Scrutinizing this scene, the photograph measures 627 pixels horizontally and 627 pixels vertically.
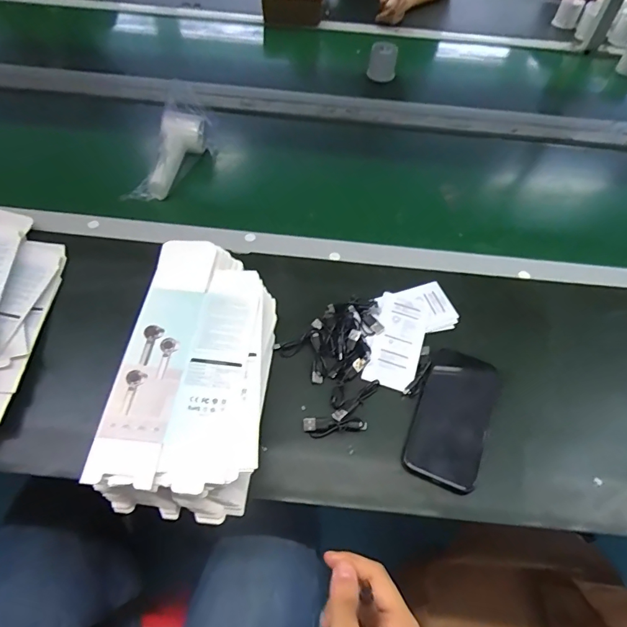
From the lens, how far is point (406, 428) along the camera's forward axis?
1.480 feet

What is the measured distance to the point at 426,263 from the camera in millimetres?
579

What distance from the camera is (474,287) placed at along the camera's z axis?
0.558 m

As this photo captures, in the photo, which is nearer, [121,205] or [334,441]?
[334,441]

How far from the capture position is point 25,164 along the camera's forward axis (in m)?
0.912

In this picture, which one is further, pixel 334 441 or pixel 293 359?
pixel 293 359

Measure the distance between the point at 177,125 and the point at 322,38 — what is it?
619mm

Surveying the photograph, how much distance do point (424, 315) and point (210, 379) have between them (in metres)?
0.271

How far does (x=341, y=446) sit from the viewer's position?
17.45 inches

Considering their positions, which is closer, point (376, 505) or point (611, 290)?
point (376, 505)

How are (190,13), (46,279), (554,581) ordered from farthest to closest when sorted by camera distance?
(190,13) > (554,581) > (46,279)

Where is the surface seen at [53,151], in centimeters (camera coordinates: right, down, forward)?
(-51.7, -32.3, 86.5)

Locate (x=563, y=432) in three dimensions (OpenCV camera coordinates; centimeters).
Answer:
(26.5, 12.6, 46.1)

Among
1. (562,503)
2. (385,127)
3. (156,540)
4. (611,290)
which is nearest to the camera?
(562,503)

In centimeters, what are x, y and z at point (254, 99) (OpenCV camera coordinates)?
(-11.1, -40.2, 81.8)

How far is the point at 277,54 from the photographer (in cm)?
104.7

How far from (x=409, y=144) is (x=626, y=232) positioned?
1.580 ft

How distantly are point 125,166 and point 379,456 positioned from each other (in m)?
0.834

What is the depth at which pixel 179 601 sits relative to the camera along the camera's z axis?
611 millimetres

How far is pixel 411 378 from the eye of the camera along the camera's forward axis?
484mm

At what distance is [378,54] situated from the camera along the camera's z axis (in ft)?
2.844

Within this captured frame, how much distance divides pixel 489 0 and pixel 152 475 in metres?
1.563

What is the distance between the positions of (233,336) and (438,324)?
24.9 centimetres
